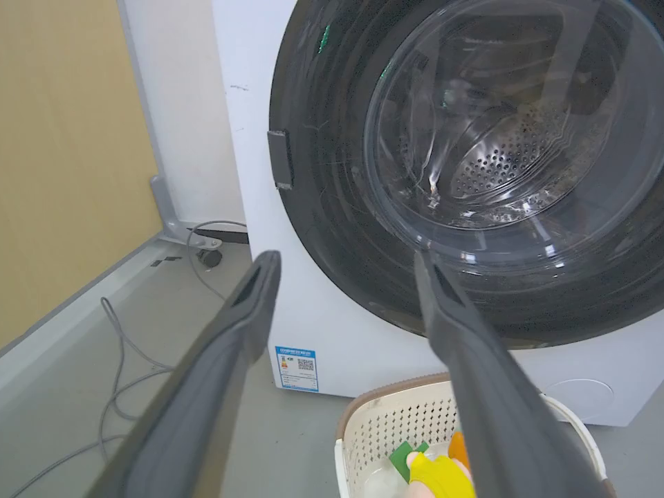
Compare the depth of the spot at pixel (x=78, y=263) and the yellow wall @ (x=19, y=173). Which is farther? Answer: The spot at pixel (x=78, y=263).
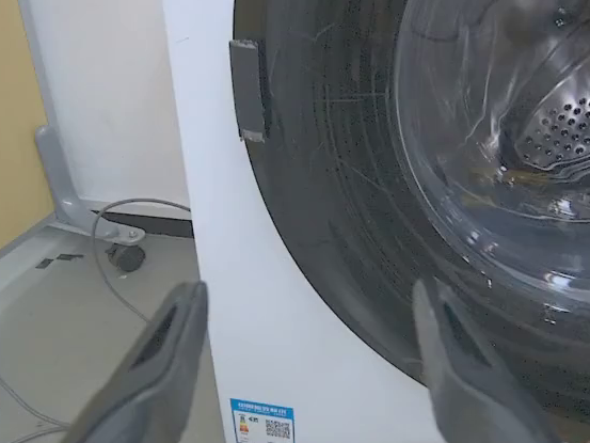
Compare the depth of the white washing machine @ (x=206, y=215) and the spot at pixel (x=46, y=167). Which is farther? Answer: The spot at pixel (x=46, y=167).
